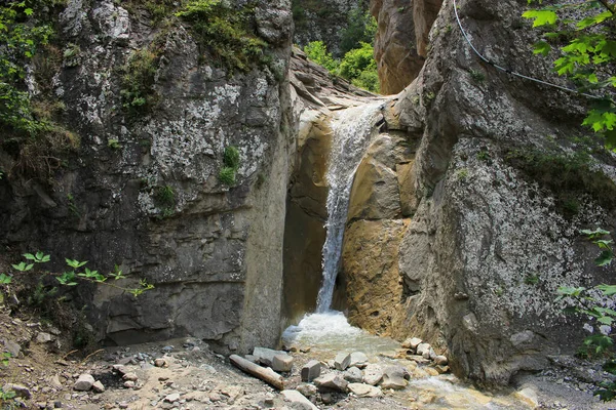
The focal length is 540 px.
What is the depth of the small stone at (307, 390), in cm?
771.9
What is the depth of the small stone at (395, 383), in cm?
835.2
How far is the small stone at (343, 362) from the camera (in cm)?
882.0
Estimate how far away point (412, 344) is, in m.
10.148
